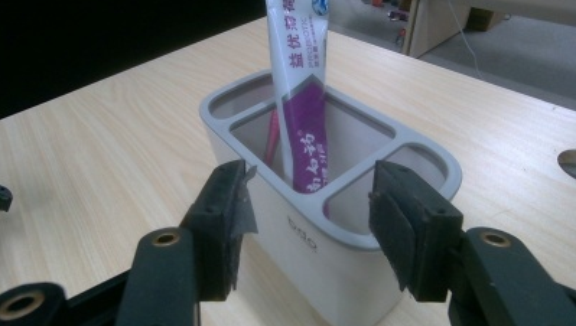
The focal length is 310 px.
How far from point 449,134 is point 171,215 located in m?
0.291

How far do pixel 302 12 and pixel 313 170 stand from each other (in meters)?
0.090

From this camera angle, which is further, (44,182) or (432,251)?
(44,182)

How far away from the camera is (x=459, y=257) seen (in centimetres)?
7.0

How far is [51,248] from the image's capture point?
10.37 inches

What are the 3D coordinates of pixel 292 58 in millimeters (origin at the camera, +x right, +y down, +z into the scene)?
(2, -58, 173)

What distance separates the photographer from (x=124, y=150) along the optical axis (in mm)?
348

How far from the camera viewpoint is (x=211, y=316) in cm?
21.6

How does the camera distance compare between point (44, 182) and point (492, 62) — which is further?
point (492, 62)

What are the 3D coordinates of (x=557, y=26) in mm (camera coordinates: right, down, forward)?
(1654, -838, 1953)

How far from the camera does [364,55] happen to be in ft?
1.531

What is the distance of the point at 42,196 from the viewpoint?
307 millimetres

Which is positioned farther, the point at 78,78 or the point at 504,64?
the point at 504,64

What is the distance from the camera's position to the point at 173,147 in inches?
13.65

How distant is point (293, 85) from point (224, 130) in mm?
46

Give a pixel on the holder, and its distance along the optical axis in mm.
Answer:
(315,250), 144 mm

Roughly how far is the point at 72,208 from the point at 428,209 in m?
0.328

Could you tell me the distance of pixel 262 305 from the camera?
219mm
